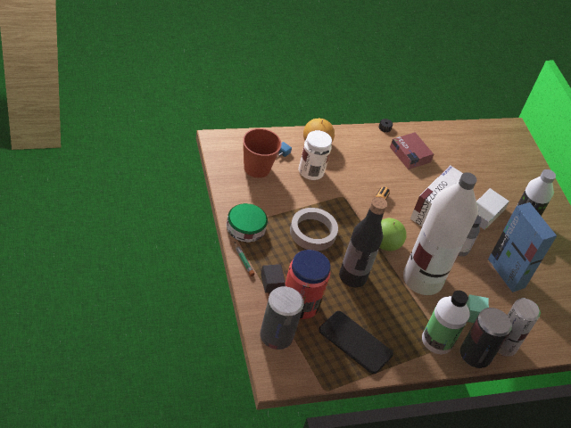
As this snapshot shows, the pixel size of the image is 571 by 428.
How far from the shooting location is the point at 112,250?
283.5cm

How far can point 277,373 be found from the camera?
66.35 inches

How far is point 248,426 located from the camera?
2.507 metres

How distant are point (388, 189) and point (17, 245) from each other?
52.09 inches

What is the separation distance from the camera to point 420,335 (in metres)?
1.795

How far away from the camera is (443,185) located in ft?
6.486

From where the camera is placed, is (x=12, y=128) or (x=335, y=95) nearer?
(x=12, y=128)

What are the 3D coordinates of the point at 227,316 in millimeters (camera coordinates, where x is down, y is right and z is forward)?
(313, -179, 2740)

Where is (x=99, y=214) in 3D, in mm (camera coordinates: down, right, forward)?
(1, -608, 2922)

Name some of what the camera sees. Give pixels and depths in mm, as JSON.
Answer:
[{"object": "bottle", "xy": [363, 246], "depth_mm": 1751}, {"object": "jar", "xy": [309, 279], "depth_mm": 1677}]

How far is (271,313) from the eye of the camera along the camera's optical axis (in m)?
1.644

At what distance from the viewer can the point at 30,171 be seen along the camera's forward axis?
2.995 m

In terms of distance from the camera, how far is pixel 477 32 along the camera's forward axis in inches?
155.24

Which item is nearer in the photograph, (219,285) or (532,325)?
(532,325)

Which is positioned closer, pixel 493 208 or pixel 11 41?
pixel 493 208

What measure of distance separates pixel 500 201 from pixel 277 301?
2.212 feet

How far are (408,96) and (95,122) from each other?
123.8 centimetres

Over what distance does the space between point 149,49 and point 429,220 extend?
2054 millimetres
